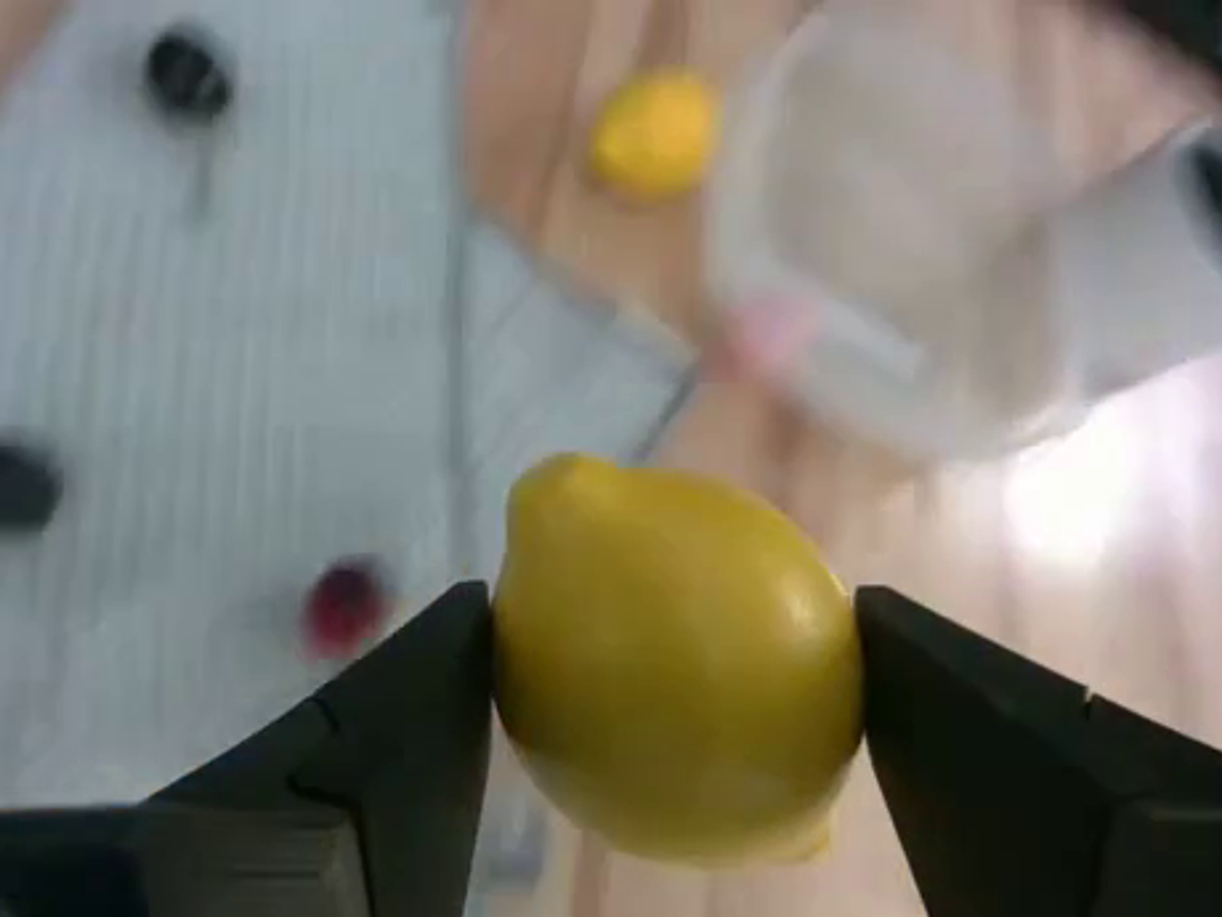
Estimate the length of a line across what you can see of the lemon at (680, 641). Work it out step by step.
Actual span ≈ 4.2 cm
Edges: (649, 854), (704, 480)
Span in pixels = √((704 − 649)² + (854 − 480)²) = 378 px
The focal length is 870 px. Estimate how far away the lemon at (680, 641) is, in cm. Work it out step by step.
Depth = focal length × actual span / span in pixels = 870 × 4.2 / 378 = 9.7 cm
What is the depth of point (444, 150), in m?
0.29
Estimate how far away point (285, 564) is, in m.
0.23
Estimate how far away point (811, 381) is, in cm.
28.3
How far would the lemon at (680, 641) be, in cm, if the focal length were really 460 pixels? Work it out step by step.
Depth = focal length × actual span / span in pixels = 460 × 4.2 / 378 = 5.1 cm
